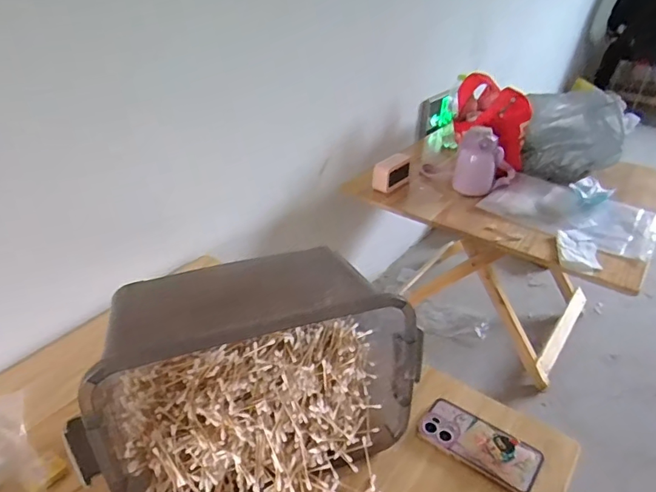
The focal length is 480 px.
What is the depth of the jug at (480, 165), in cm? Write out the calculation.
Endpoints: (482, 126), (482, 196)
Actual size ≈ 19.5 cm
Apparent size = 196 − 126 = 70 px
Distance = focal length × actual size ÷ apparent size = 480 × 19.5 ÷ 70 = 133.7 cm
